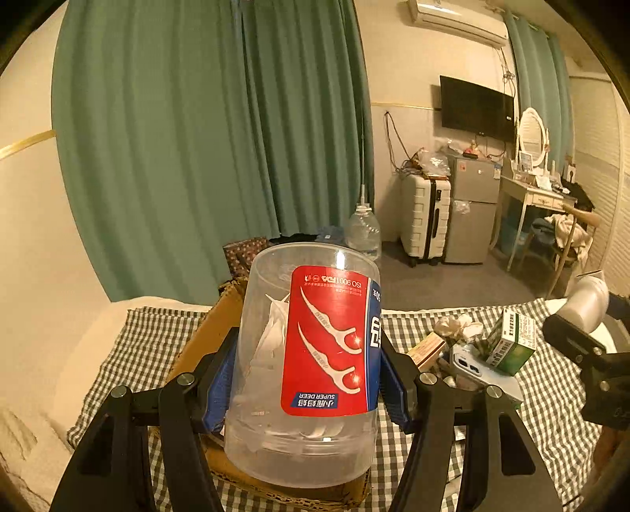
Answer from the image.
Operator: Measure the small tan carton near (427,349) to the floss jar near (311,362), straight line. A rough figure will do.
Robot: Just about 12 inches.
Operator: Of the floss jar near (311,362) and the small tan carton near (427,349), which one is farther from the camera?
Robot: The small tan carton, I'd say.
Operator: From where this photo was taken, how far away is the box near (215,327)? A rough figure will do.
Robot: Estimated at 12 inches.
Operator: Is the camera more than 8 inches away from the phone near (471,364)?
Robot: yes
Operator: Compare the depth of the spot at (298,179) and the spot at (229,227); which is closer to the camera?
Robot: The spot at (229,227), I think.
Operator: Tell me the distance from the camera to the spot at (422,101). A rough figure will do.
Robot: The depth is 52 inches.
